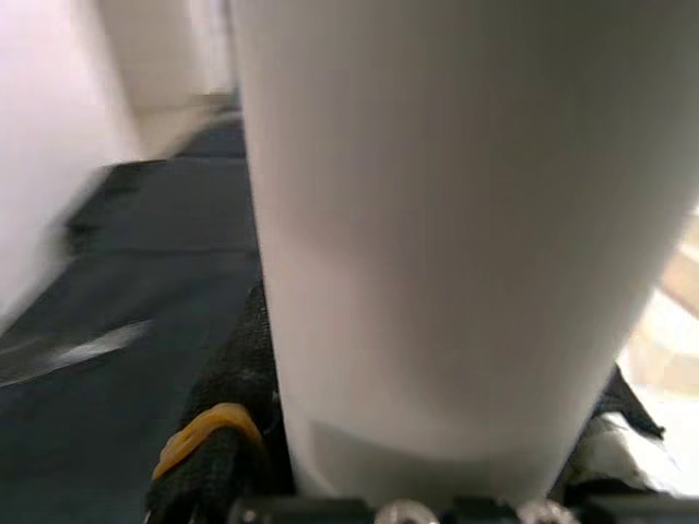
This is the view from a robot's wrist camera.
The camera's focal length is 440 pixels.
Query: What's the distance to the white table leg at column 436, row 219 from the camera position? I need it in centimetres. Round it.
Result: About 5cm
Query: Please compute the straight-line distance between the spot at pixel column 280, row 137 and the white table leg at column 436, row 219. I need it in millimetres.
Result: About 20mm
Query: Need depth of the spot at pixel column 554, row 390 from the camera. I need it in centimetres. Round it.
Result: About 6cm
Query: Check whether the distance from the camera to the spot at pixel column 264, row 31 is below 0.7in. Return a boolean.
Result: False
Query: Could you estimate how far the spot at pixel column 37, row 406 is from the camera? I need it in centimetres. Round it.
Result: About 28cm
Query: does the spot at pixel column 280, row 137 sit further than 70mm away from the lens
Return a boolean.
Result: False
